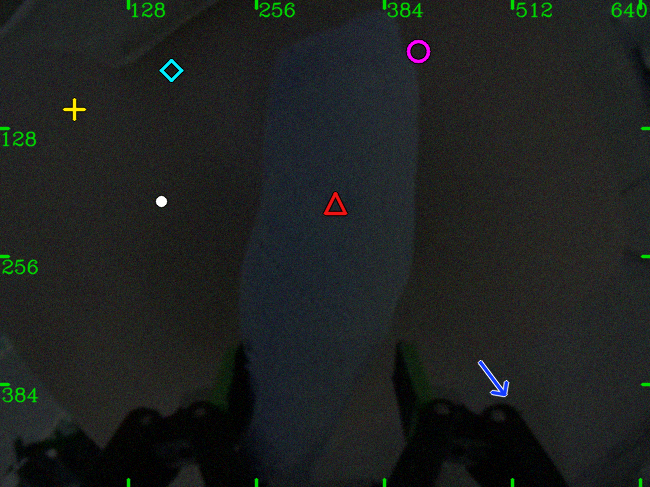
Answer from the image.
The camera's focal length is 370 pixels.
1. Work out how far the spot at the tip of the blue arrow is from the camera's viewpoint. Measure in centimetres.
145.6
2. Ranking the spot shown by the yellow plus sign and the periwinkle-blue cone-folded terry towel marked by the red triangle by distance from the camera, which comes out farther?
spot shown by the yellow plus sign
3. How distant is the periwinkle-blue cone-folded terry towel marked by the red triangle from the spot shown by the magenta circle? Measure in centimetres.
16.4
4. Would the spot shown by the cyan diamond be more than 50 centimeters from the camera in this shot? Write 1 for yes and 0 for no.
0
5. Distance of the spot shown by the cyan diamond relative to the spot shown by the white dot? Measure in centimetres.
9.6
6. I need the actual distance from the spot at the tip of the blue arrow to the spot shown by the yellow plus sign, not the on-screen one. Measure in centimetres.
176.6
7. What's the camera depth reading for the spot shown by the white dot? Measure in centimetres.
25.1
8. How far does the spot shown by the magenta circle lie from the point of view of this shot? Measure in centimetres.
22.1
